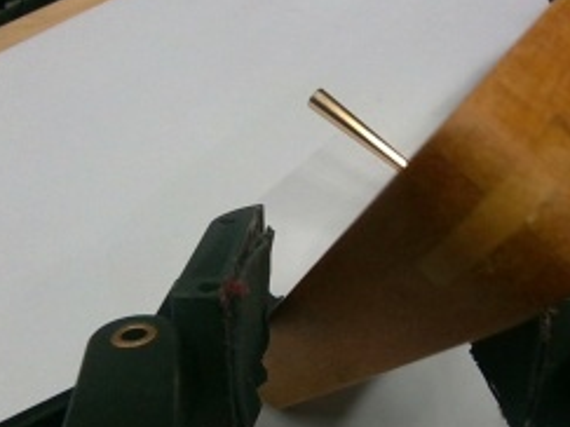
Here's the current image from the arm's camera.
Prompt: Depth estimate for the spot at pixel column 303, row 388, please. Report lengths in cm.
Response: 10.9 cm.

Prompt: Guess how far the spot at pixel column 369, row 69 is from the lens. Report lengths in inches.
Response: 10.5 in.

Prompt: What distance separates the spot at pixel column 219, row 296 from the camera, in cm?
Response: 7.4 cm.

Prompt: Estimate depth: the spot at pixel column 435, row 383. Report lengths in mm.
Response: 144 mm.

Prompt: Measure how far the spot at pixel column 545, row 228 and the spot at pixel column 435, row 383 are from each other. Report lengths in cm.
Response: 10.6 cm.

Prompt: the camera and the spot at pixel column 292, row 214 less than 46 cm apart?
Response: Yes.

